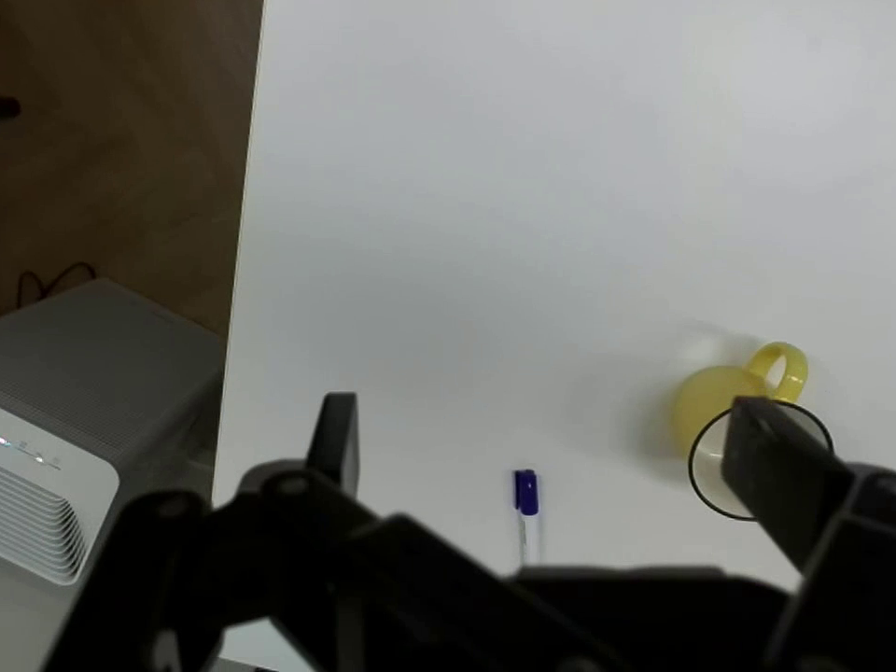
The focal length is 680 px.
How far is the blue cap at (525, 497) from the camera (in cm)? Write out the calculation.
True size ≈ 4.0 cm
Opposite edges: (525, 469), (526, 514)
Size in pixels = sqrt((526 - 525)^2 + (514 - 469)^2) = 45 px
Depth = focal length * true size / size in pixels = 680 * 4.0 / 45 = 60.4 cm
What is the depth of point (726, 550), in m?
0.594
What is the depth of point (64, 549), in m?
0.976
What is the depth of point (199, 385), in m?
1.172
